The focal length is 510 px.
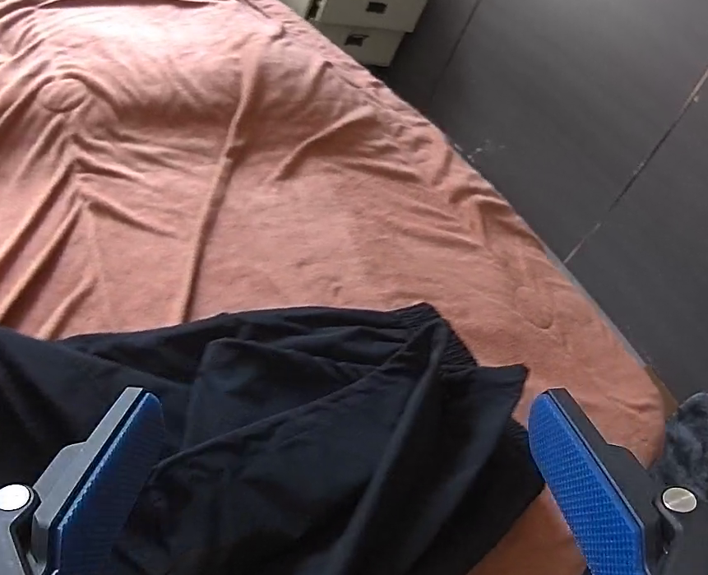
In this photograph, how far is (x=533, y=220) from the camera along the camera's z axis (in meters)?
1.428

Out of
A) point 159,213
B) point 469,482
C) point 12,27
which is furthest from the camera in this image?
point 12,27

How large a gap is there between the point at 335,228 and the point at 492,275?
0.178 m

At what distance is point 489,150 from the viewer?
4.807 ft

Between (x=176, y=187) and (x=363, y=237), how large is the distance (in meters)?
0.188

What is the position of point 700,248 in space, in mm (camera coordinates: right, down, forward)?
(877, -81, 1062)

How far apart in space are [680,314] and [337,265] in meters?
1.128

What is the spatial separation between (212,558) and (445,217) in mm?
440

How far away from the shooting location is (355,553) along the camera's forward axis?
0.234 m

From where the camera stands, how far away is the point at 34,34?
49.5 cm

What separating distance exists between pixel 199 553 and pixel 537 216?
138.5 cm

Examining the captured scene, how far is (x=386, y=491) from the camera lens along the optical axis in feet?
0.849

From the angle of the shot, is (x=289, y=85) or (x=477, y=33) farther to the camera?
(x=477, y=33)

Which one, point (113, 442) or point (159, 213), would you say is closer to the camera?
point (113, 442)

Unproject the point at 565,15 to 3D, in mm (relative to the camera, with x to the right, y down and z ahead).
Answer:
(578, -720, 1134)

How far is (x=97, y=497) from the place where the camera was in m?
0.075

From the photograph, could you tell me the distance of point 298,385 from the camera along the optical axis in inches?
12.63

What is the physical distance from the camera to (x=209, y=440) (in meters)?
0.256

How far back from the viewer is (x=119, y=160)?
44.3 cm

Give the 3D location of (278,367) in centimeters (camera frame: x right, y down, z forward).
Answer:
(-4.8, 5.2, 32.1)

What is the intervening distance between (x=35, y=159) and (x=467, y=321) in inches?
17.39

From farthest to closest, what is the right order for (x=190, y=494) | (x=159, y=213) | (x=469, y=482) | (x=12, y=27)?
(x=12, y=27), (x=159, y=213), (x=469, y=482), (x=190, y=494)

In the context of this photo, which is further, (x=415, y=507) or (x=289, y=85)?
(x=289, y=85)
